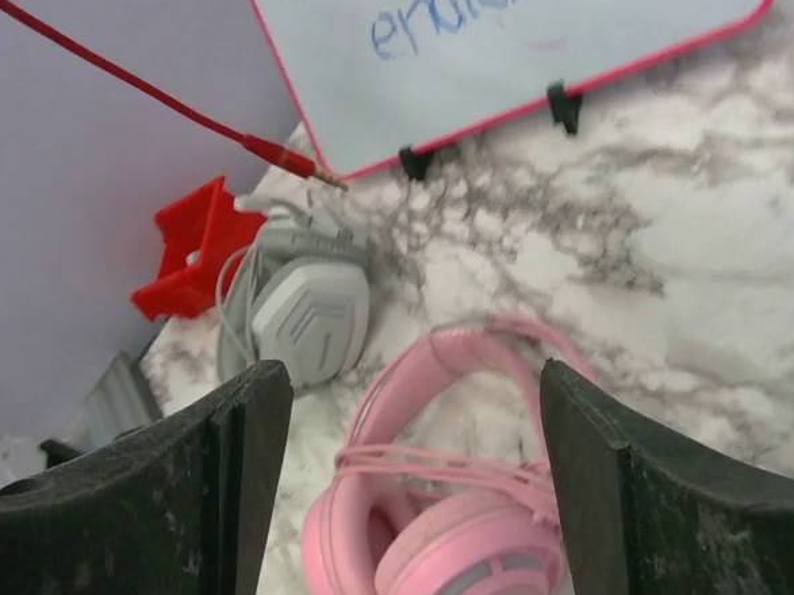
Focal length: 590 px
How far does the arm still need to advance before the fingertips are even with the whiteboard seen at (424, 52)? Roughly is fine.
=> Around 40 cm
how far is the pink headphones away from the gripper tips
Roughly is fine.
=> Around 17 cm
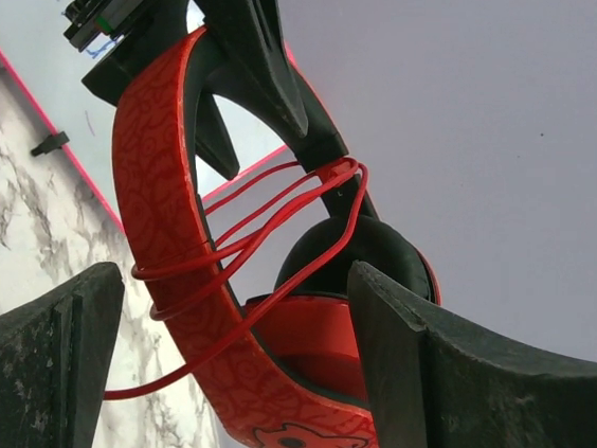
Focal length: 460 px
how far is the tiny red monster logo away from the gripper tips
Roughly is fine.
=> Around 7 cm
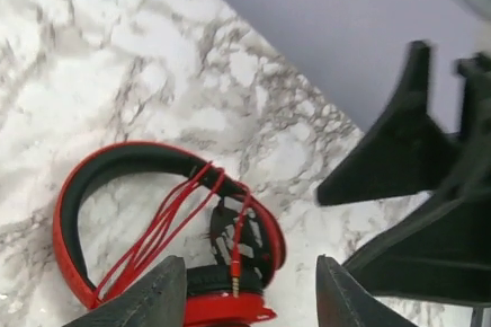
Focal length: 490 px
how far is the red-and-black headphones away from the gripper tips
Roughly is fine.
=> Around 21 cm
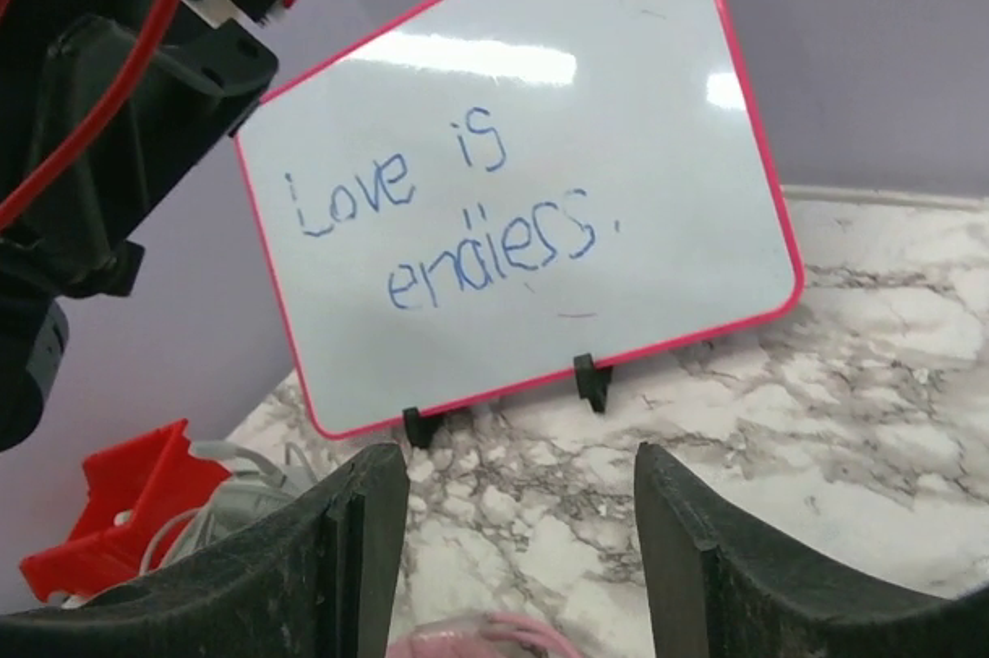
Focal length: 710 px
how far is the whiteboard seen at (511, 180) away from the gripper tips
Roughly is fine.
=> Around 40 cm
